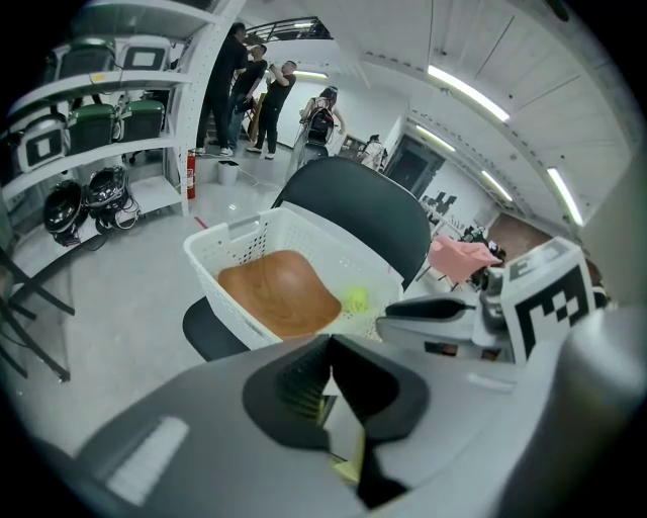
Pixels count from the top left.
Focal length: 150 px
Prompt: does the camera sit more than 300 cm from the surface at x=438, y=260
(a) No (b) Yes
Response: (a) No

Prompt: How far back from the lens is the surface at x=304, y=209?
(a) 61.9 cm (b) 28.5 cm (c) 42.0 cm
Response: (c) 42.0 cm

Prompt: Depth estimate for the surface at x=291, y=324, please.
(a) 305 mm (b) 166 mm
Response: (a) 305 mm

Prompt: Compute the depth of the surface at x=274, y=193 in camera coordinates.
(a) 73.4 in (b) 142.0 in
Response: (a) 73.4 in

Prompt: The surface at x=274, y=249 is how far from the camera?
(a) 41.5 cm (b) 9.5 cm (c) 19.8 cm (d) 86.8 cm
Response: (a) 41.5 cm

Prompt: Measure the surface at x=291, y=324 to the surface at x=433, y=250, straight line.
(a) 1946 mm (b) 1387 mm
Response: (a) 1946 mm

